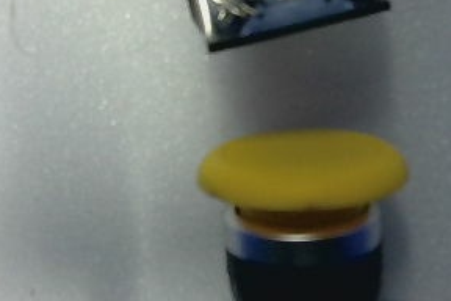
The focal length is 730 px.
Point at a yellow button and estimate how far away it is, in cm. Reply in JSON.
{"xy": [293, 170], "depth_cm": 13.3}
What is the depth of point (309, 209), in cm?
12.7
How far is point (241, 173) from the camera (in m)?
0.135
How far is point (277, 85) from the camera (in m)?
0.153
